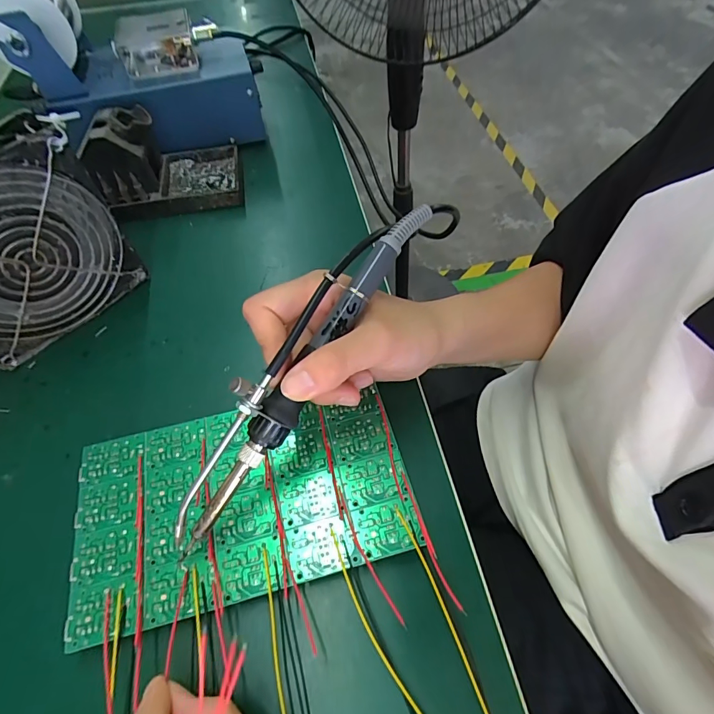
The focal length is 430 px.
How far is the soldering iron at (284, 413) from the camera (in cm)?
21.0
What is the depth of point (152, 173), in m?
0.34
